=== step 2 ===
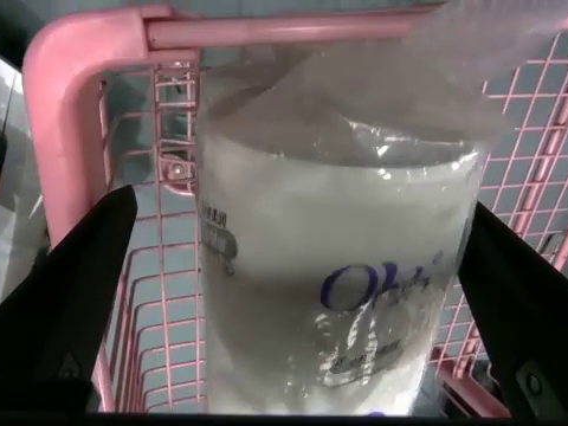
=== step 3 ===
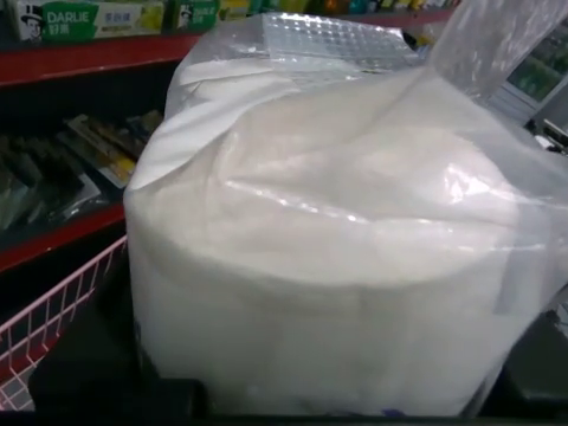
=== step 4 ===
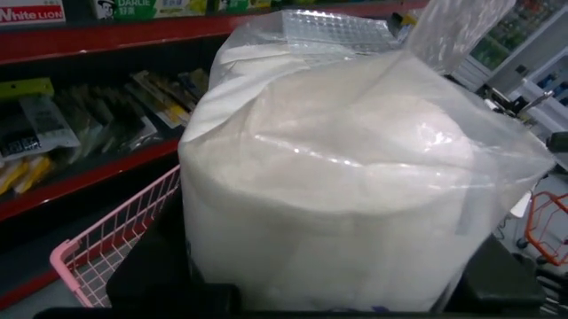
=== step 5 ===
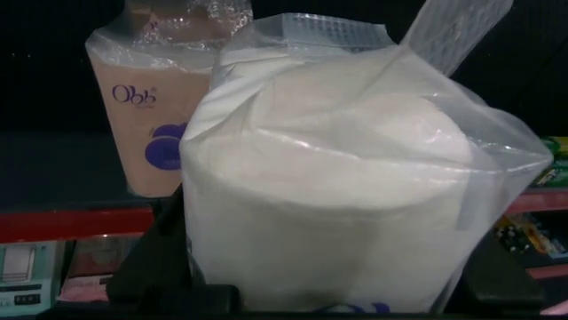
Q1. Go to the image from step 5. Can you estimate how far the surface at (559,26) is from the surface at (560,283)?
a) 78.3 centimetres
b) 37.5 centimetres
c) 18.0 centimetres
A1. a

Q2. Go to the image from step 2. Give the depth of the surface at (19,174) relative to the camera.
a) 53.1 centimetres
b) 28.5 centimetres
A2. a

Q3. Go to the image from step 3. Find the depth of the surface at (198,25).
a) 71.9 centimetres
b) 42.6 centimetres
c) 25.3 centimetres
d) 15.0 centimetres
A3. a

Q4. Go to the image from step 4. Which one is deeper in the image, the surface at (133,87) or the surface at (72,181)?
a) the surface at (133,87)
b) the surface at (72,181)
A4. a

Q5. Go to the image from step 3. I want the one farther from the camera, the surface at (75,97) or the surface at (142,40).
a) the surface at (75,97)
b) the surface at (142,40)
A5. a

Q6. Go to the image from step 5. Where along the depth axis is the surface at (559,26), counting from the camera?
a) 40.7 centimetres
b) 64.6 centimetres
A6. b

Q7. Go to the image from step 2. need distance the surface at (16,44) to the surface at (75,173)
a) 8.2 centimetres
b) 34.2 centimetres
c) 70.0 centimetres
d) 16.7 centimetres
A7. c

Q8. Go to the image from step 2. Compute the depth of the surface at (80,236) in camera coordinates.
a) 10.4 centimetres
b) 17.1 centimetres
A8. a

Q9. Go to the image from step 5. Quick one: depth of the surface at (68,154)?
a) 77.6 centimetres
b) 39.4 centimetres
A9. b

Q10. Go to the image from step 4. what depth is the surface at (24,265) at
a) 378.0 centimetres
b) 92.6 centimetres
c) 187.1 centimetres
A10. b

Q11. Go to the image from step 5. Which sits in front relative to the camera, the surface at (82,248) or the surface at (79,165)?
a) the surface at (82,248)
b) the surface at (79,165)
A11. b

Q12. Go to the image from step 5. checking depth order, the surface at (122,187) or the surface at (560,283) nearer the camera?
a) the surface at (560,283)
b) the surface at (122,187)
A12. b

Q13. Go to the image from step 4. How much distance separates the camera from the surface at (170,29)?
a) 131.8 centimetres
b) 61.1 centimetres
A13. b

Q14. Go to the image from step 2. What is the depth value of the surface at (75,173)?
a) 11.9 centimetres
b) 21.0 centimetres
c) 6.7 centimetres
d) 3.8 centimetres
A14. a

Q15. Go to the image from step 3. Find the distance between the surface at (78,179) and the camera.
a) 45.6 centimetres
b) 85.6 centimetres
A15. b

